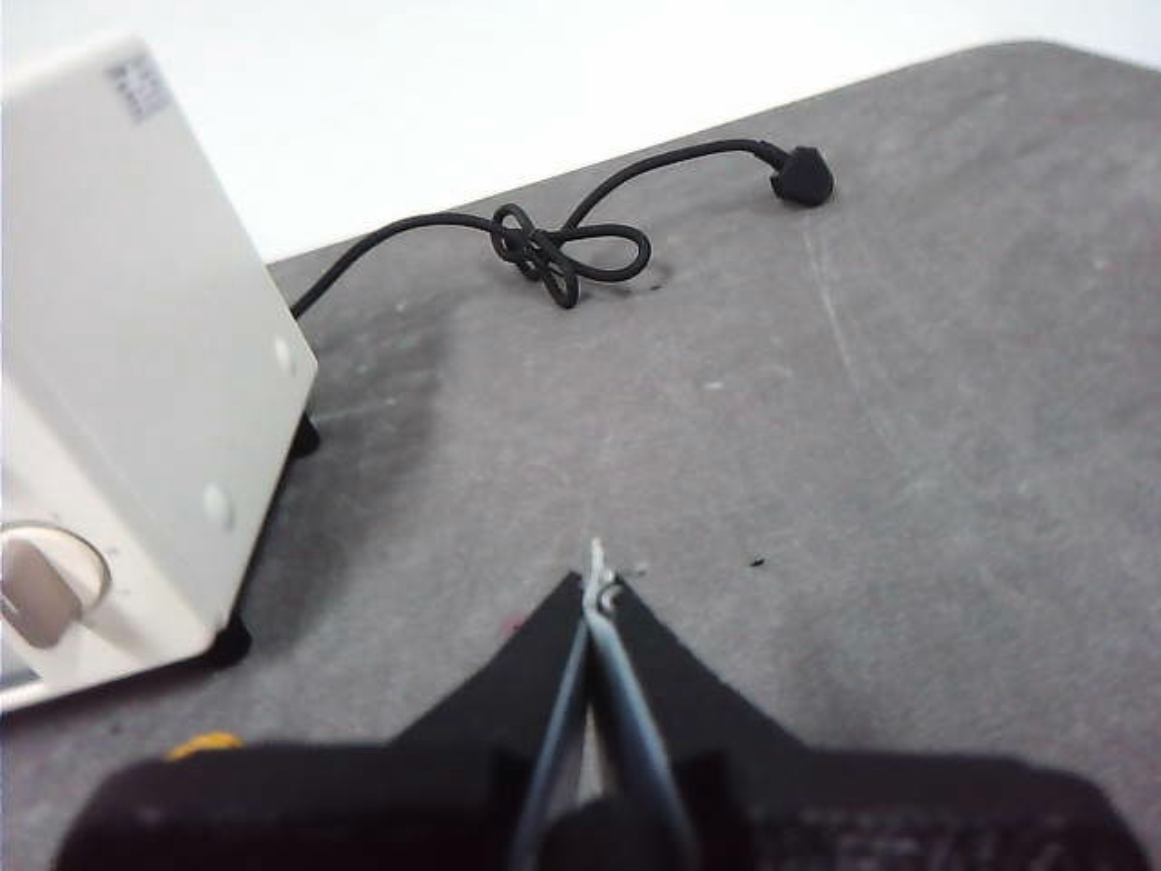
Prompt: For a narrow frame that holds only half the photo, right or left, which half should go in so the plug is included?
[A] left
[B] right
Response: B

Prompt: Suppose the arm on whichever side of the frame is closer handles the plug. Is that the right-side arm?
[A] no
[B] yes
Response: B

